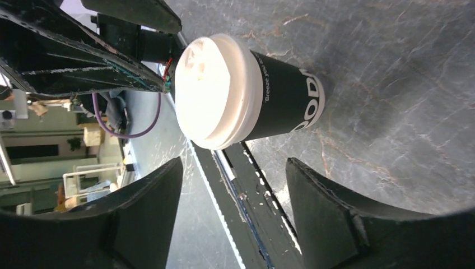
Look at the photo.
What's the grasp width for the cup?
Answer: approx. 7.4 cm
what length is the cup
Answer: approx. 11.9 cm
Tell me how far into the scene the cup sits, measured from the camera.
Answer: approx. 15.8 cm
